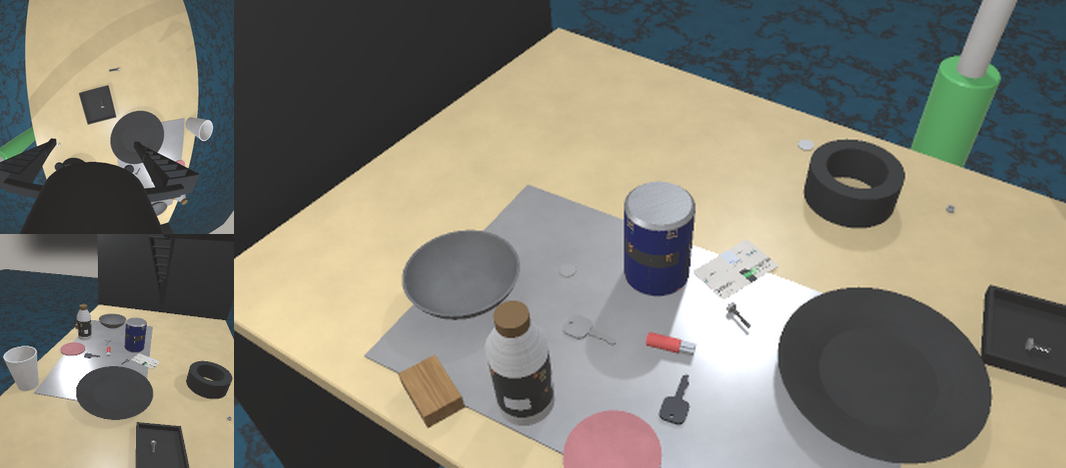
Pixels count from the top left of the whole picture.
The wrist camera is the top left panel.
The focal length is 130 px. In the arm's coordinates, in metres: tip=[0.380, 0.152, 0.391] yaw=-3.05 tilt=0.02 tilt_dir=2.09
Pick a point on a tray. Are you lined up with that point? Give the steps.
Tray: pixel (94, 104)
Going straight down, the gripper lands at: (95, 108)
Error right in the image ≈ -0.004 m
Error up in the image ≈ 0.013 m
Image right, in the arm's axes = (cos(yaw), sin(yaw)) = (cos(-3.05), sin(-3.05)) = (-0.996, -0.091)
Image up, in the arm's axes = (-sin(yaw), cos(yaw)) = (0.091, -0.996)
Move = error right × image right + error up × image up = -0.004 × (-0.996, -0.091) + 0.013 × (0.091, -0.996) = (0.005, -0.013) m
Target = tip + move = (0.380, 0.152) + (0.005, -0.013) = (0.385, 0.139) m
Distance to move = √(0.005² + (-0.013)²) = 0.014 m
Lined up (within 0.02 m)? 0.014 < 0.02, so yes
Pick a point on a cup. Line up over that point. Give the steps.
Cup: pixel (196, 125)
Going straight down, the gripper lands at: (95, 108)
Error right in the image ≈ 0.363 m
Error up in the image ≈ -0.025 m
Image right, in the arm's axes = (cos(yaw), sin(yaw)) = (cos(-3.05), sin(-3.05)) = (-0.996, -0.091)
Image up, in the arm's axes = (-sin(yaw), cos(yaw)) = (0.091, -0.996)
Move = error right × image right + error up × image up = 0.363 × (-0.996, -0.091) + (-0.025) × (0.091, -0.996) = (-0.364, -0.008) m
Target = tip + move = (0.380, 0.152) + (-0.364, -0.008) = (0.016, 0.144) m
Distance to move = √((-0.364)² + (-0.008)²) = 0.364 m
Lined up to begin with (within 0.02 m)? 0.364 ≥ 0.02, so no
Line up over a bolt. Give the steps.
Bolt: pixel (115, 69)
Going straight down, the gripper lands at: (95, 108)
Error right in the image ≈ 0.058 m
Error up in the image ≈ 0.134 m
Image right, in the arm's axes = (cos(yaw), sin(yaw)) = (cos(-3.05), sin(-3.05)) = (-0.996, -0.091)
Image up, in the arm's axes = (-sin(yaw), cos(yaw)) = (0.091, -0.996)
Move = error right × image right + error up × image up = 0.058 × (-0.996, -0.091) + 0.134 × (0.091, -0.996) = (-0.046, -0.139) m
Target = tip + move = (0.380, 0.152) + (-0.046, -0.139) = (0.334, 0.013) m
Distance to move = √((-0.046)² + (-0.139)²) = 0.146 m
Lined up to begin with (within 0.02 m)? 0.146 ≥ 0.02, so no
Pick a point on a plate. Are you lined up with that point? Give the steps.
Plate: pixel (136, 131)
Going straight down, the gripper lands at: (95, 108)
Error right in the image ≈ 0.150 m
Error up in the image ≈ -0.075 m
Image right, in the arm's axes = (cos(yaw), sin(yaw)) = (cos(-3.05), sin(-3.05)) = (-0.996, -0.091)
Image up, in the arm's axes = (-sin(yaw), cos(yaw)) = (0.091, -0.996)
Move = error right × image right + error up × image up = 0.150 × (-0.996, -0.091) + (-0.075) × (0.091, -0.996) = (-0.156, 0.061) m
Target = tip + move = (0.380, 0.152) + (-0.156, 0.061) = (0.224, 0.213) m
Distance to move = √((-0.156)² + 0.061²) = 0.168 m
Lined up (within 0.02 m)? 0.168 ≥ 0.02, so no
